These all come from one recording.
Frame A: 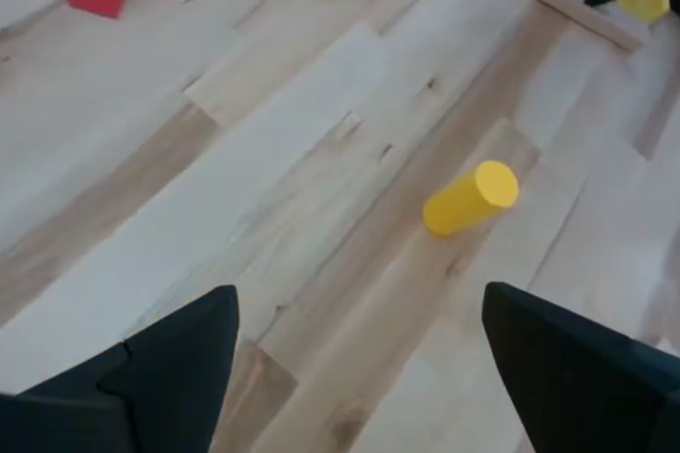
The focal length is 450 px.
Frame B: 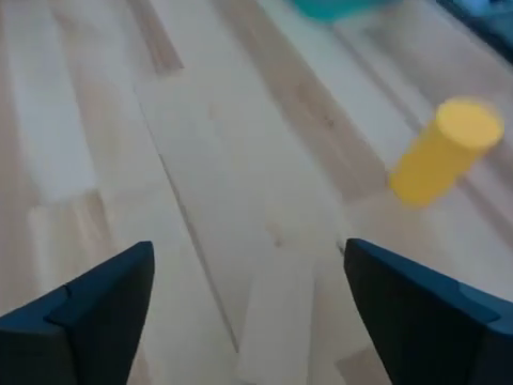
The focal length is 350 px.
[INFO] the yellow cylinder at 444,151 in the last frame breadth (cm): 2.9
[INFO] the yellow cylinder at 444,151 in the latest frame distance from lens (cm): 16.7
